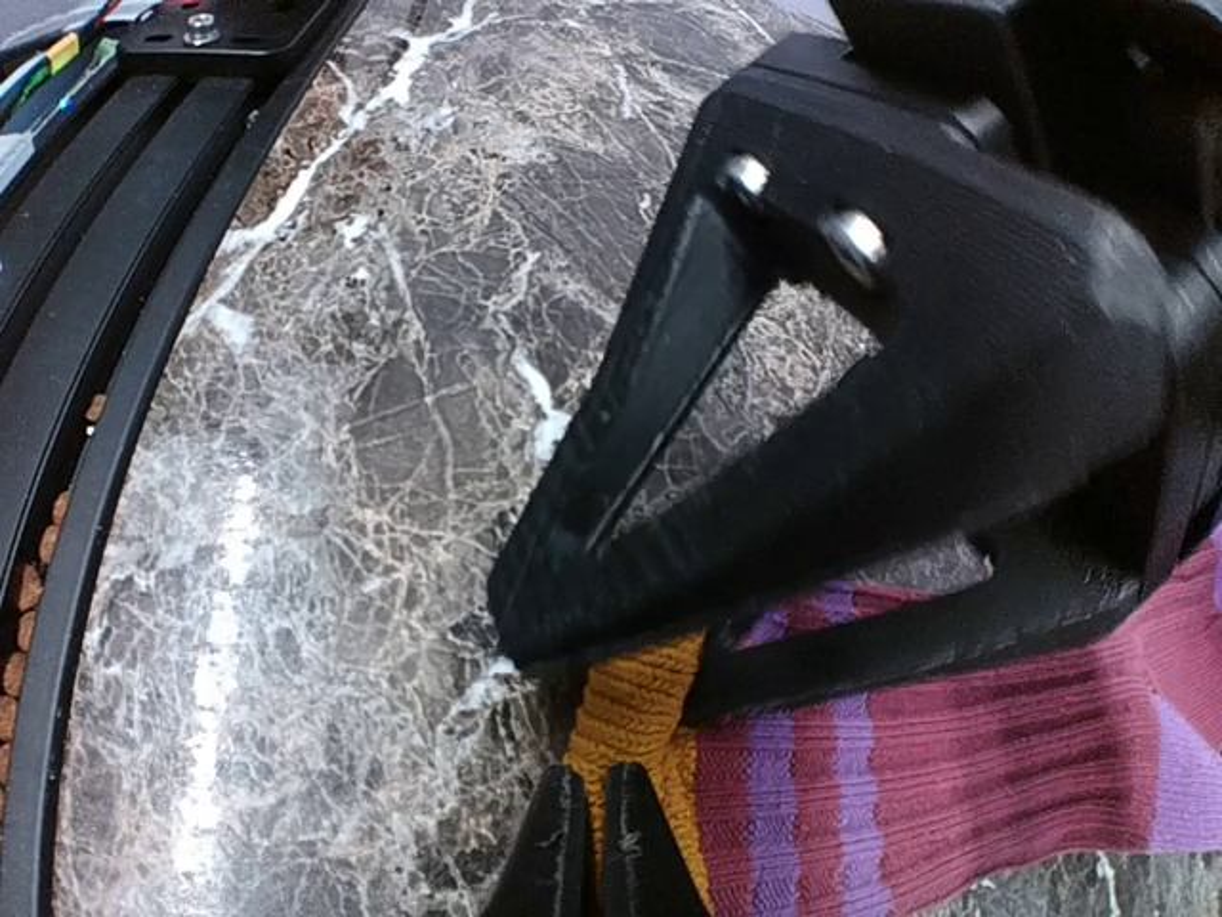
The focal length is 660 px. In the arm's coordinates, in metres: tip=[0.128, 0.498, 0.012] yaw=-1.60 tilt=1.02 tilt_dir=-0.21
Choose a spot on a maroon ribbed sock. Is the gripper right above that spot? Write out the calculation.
Maroon ribbed sock: at (871, 803)
Where the gripper would land: (595, 792)
Error right in the picture ≈ 0.056 m
Error up in the picture ≈ -0.005 m
Picture right, in the arm's axes = (cos(yaw), sin(yaw)) = (cos(-1.60), sin(-1.60)) = (-0.029, -1.000)
Picture up, in the arm's axes = (-sin(yaw), cos(yaw)) = (1.000, -0.029)
Move = error right × picture right + error up × picture up = 0.056 × (-0.029, -1.000) + (-0.005) × (1.000, -0.029) = (-0.007, -0.056) m
New position = tip + move = (0.128, 0.498) + (-0.007, -0.056) = (0.121, 0.442) m
Length of the move = √((-0.007)² + (-0.056)²) = 0.056 m
Lined up (within 0.02 m)? 0.056 ≥ 0.02, so no
